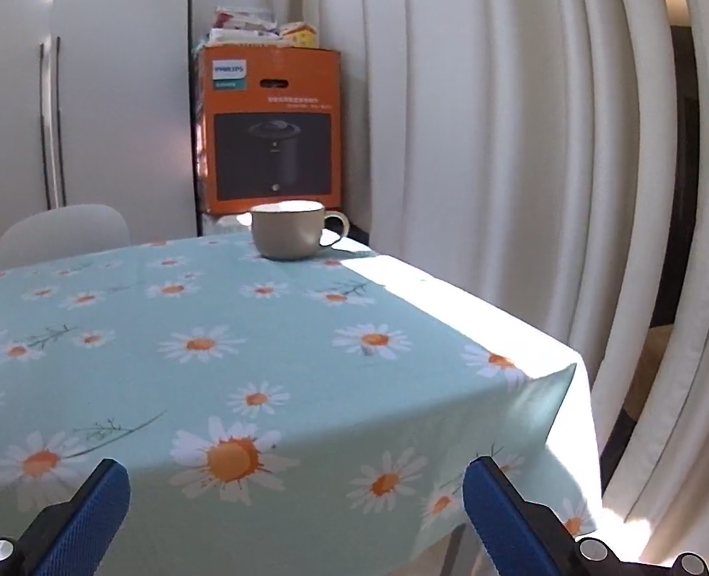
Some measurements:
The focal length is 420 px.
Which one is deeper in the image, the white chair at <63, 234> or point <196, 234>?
point <196, 234>
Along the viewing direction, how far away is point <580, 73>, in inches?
20.8
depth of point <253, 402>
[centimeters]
22.8
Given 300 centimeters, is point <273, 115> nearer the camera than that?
Yes.
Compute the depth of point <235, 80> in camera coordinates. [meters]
1.098
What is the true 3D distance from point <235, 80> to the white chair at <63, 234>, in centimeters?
65.8
